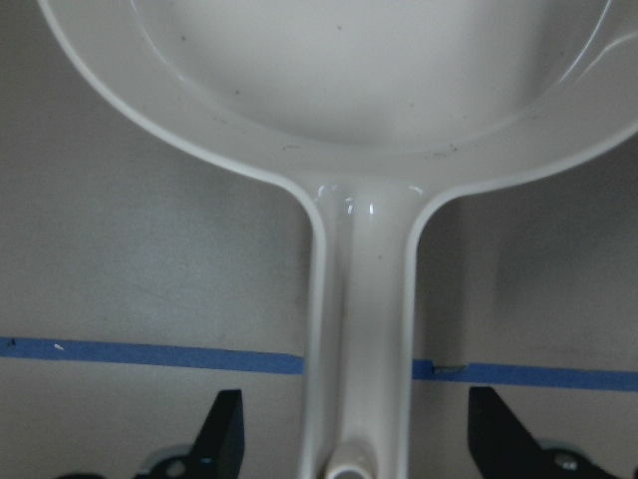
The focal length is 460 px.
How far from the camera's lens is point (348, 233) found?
0.136 m

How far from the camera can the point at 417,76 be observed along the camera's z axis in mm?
186

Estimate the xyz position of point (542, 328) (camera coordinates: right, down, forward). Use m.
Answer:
(0.101, 0.040, 0.209)

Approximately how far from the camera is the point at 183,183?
19.7cm

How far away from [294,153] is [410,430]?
5.48 inches

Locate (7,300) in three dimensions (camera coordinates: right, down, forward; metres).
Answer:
(-0.141, 0.027, 0.208)

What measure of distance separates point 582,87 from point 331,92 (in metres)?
0.096

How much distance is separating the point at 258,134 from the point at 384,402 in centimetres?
11.5

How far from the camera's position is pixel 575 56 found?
18.3cm

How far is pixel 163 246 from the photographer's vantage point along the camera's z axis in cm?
20.3

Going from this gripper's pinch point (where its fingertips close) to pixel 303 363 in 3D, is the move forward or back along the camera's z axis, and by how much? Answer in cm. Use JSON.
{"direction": "forward", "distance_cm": 5.0}

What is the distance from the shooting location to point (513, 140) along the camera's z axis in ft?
0.564

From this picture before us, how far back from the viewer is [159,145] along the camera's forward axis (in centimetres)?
19.5

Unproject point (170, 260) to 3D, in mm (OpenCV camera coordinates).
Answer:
(-66, 9, 204)

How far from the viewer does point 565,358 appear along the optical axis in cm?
21.2

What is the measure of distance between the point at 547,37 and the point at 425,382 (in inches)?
6.11

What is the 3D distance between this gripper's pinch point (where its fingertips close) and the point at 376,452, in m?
0.023

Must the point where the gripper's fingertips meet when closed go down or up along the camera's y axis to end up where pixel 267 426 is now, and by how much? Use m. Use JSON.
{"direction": "down", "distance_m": 0.030}

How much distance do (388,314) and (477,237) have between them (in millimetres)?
83

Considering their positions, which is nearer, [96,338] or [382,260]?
[382,260]

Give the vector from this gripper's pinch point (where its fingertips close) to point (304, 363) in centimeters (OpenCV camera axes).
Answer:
(-1.9, -0.3, 4.5)

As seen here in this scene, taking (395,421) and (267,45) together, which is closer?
(395,421)

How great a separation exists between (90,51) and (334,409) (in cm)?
13.3

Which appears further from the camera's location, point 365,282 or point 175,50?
point 175,50

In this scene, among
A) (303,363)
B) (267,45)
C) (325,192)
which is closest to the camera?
(325,192)

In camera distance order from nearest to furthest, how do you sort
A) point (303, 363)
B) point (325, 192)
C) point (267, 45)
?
point (325, 192), point (267, 45), point (303, 363)

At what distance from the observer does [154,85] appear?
0.551 feet
